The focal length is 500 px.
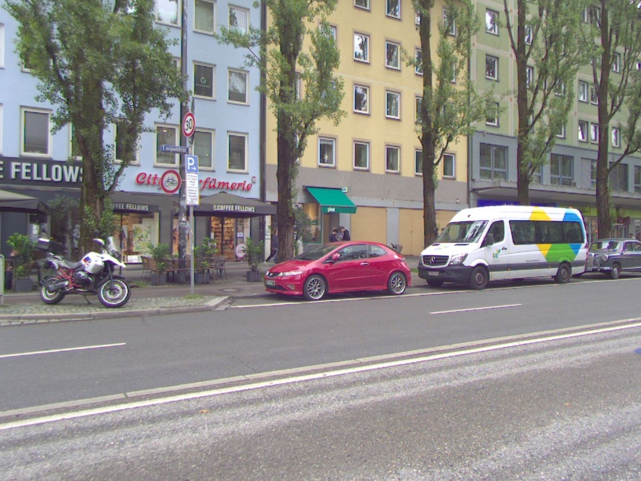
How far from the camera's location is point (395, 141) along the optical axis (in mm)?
28572

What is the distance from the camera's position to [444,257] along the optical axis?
1525 centimetres

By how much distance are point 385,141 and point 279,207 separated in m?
12.4

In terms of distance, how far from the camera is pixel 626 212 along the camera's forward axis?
41411 millimetres

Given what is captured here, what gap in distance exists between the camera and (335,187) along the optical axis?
25.8 meters

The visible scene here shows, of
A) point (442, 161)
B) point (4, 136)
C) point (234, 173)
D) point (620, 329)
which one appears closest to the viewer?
point (620, 329)

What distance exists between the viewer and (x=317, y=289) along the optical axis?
41.0 ft

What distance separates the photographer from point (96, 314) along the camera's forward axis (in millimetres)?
9430

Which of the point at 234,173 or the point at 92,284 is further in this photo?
the point at 234,173

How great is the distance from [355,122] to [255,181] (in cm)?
684

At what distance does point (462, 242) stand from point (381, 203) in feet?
41.9

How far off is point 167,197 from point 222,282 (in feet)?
26.7

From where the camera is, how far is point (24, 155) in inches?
725

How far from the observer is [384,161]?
30161 millimetres

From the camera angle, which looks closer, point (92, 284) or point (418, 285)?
point (92, 284)

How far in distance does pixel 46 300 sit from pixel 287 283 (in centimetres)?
534

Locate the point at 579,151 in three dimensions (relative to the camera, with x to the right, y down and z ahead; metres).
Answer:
(19.25, -6.37, 37.91)

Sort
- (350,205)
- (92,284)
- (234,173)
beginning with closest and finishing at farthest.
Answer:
(92,284) → (234,173) → (350,205)

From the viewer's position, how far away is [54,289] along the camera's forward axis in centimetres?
1030

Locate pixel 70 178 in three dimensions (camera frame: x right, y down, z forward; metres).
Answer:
(-9.96, -2.36, 19.34)

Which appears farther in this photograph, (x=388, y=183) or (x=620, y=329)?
(x=388, y=183)

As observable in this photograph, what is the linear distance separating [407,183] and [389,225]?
2.66 metres

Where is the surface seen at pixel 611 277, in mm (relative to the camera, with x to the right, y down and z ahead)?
(10477, 1247, 18479)
